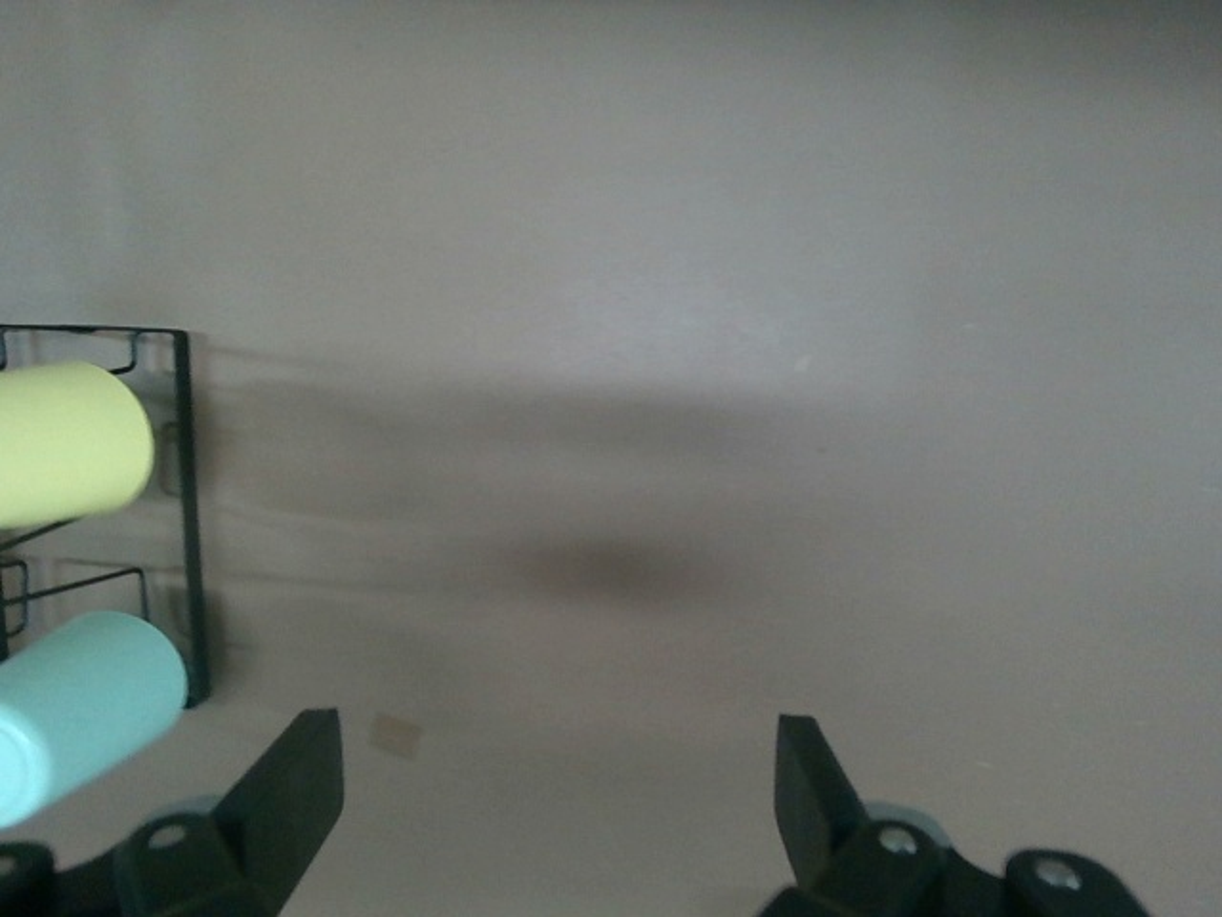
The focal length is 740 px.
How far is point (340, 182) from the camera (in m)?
0.405
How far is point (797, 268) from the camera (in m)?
0.398
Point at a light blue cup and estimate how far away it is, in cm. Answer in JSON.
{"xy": [96, 688], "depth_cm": 32.6}
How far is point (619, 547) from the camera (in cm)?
42.6
